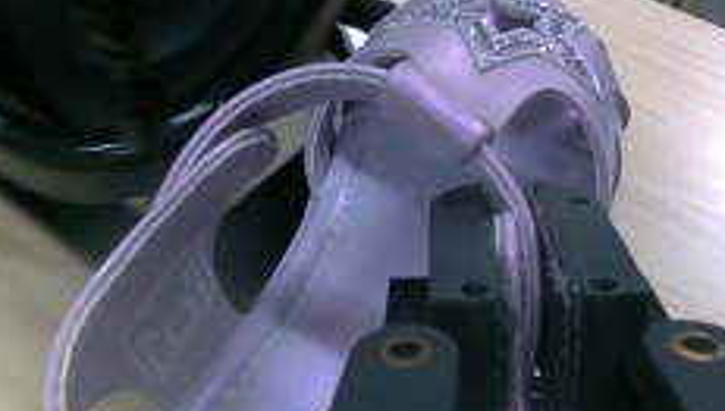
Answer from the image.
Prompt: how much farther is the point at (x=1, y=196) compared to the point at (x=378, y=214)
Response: 18.5 cm

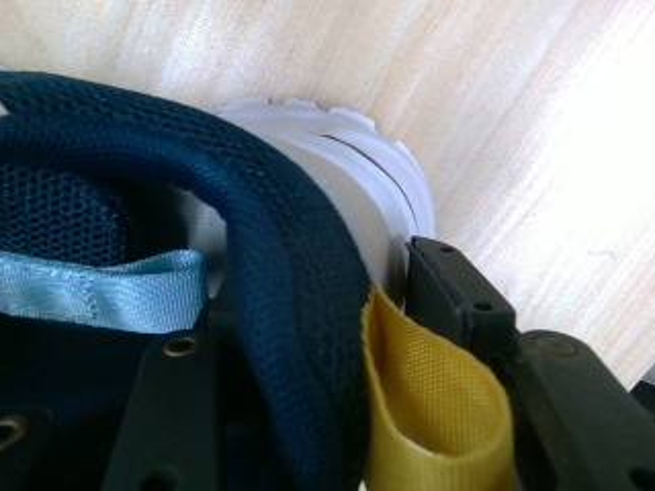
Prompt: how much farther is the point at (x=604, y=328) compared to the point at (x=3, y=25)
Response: 5.0 cm

